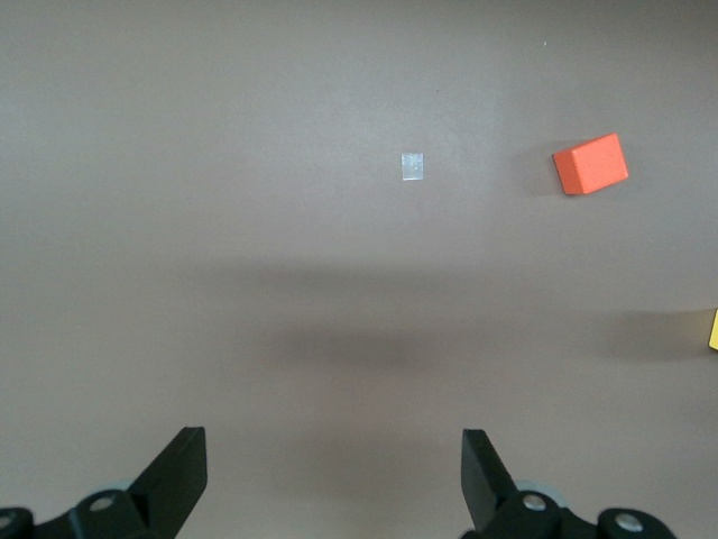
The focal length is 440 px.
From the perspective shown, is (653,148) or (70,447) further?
(70,447)

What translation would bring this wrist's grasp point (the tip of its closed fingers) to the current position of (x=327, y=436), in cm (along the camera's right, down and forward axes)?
(-3.6, 14.8, 40.0)

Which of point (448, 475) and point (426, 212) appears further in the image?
point (448, 475)

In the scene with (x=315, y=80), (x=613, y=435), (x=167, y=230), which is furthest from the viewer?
(x=613, y=435)

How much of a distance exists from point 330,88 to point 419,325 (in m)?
0.29

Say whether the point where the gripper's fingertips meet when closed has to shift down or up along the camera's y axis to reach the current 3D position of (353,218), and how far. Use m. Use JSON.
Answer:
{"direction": "up", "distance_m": 0.128}

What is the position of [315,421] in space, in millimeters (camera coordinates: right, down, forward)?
(-60, 190, 560)

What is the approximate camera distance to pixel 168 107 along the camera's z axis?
49.1 cm

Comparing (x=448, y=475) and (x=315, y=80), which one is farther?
(x=448, y=475)

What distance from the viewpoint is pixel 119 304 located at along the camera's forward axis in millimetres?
535

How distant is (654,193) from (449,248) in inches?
9.67

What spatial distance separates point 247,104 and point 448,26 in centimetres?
23.8

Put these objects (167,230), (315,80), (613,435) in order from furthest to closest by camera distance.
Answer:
(613,435), (167,230), (315,80)

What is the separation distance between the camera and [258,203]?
0.51 m

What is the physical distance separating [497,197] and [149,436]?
0.54 metres

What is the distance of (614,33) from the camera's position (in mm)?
471

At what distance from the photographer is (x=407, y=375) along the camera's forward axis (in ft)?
1.79

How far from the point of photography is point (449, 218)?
510 mm

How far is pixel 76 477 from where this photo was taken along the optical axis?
0.58 m

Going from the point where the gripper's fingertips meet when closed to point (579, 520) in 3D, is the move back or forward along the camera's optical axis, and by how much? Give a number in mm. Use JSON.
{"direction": "back", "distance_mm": 58}

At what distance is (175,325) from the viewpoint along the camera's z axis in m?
0.54

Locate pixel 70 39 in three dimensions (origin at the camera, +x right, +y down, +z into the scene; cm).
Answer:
(-32.4, -26.0, 47.9)

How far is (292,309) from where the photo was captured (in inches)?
20.98

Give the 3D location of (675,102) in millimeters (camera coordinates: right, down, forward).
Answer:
(351, -192, 483)

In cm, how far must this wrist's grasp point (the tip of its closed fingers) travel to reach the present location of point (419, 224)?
37.6

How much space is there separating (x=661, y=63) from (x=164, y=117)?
1.833 ft

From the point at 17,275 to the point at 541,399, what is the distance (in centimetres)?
67.1
